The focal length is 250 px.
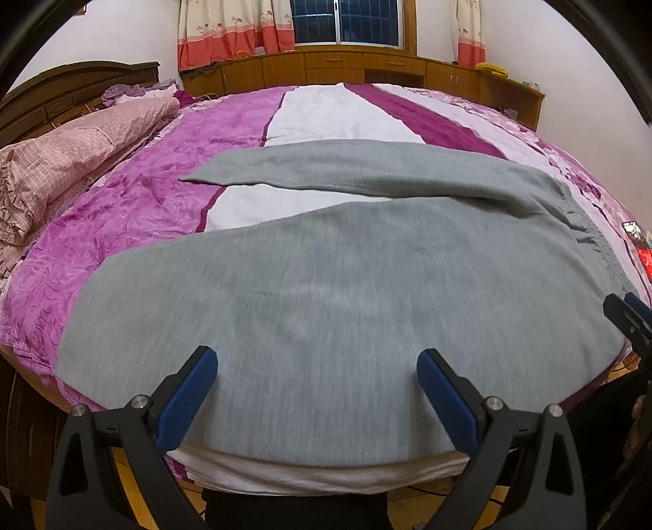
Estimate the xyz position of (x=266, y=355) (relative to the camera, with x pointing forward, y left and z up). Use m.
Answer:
(0.126, 0.026, -0.041)

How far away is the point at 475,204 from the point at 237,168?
0.29 meters

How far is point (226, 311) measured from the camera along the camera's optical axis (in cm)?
14.5

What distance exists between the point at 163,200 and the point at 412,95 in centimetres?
109.7

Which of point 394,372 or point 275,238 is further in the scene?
point 275,238

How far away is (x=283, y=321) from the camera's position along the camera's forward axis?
0.14 meters

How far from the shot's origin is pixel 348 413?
0.10m

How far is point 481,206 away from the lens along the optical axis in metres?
0.20

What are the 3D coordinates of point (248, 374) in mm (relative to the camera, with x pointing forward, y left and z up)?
(119, 35, -50)

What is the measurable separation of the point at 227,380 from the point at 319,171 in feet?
0.79

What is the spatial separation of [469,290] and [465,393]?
0.313 ft

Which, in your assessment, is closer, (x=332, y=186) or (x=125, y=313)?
(x=125, y=313)

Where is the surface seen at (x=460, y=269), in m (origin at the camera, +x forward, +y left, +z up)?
(0.158, -0.104, 0.006)

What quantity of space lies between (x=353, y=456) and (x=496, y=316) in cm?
12.3

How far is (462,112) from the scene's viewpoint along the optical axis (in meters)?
0.59

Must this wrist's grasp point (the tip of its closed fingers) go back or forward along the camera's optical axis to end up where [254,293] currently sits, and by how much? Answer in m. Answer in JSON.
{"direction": "forward", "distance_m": 0.023}

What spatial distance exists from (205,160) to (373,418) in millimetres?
429

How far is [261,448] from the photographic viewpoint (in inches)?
3.76

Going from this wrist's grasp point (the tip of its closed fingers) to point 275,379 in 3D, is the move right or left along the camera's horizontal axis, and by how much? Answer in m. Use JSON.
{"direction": "left", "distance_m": 0.020}

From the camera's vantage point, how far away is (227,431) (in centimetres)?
10.0

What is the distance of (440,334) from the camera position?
127mm

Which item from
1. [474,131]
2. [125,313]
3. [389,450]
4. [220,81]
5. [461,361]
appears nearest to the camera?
[389,450]

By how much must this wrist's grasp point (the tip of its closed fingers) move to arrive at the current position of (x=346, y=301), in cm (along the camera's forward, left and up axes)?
(1.8, -1.9, 2.0)

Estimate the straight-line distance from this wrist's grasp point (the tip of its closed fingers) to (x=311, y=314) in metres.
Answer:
0.02

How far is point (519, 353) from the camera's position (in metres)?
0.11

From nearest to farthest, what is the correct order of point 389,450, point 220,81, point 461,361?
1. point 389,450
2. point 461,361
3. point 220,81
